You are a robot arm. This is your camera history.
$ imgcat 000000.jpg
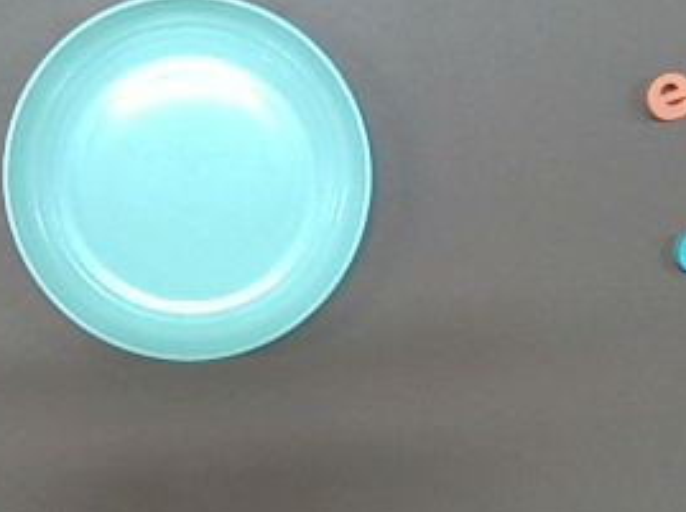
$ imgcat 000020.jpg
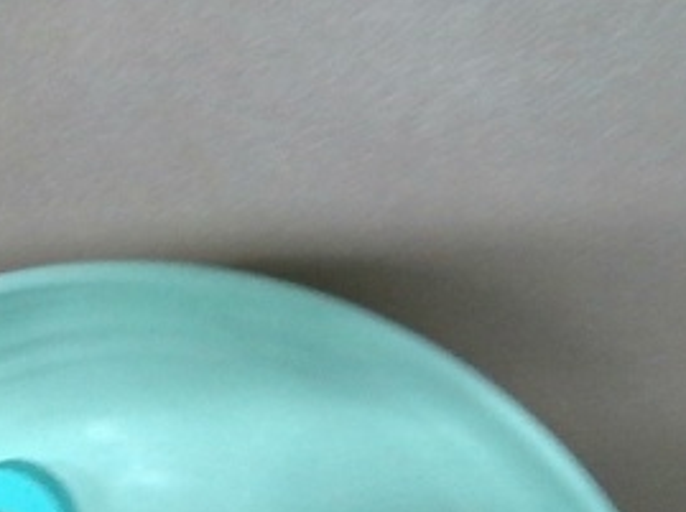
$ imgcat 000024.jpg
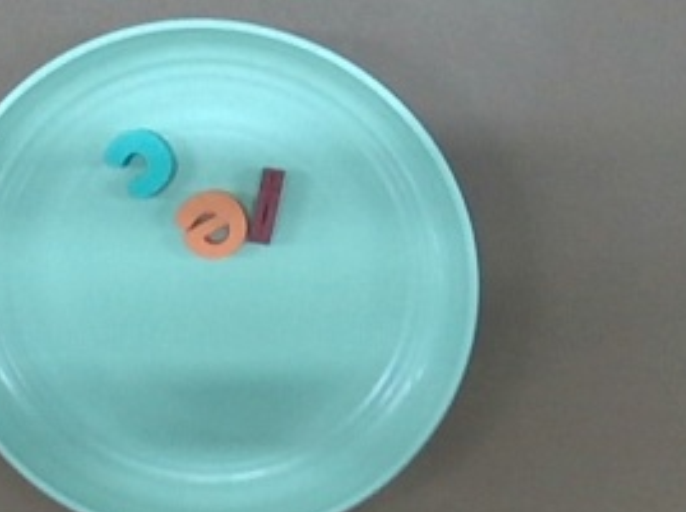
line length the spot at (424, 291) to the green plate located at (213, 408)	9 centimetres
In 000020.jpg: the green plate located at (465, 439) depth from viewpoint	17 centimetres
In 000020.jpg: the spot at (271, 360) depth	17 centimetres
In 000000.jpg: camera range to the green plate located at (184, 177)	54 centimetres
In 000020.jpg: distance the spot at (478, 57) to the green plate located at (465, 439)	7 centimetres
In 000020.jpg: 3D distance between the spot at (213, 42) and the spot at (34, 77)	3 centimetres
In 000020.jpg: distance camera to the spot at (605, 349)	19 centimetres
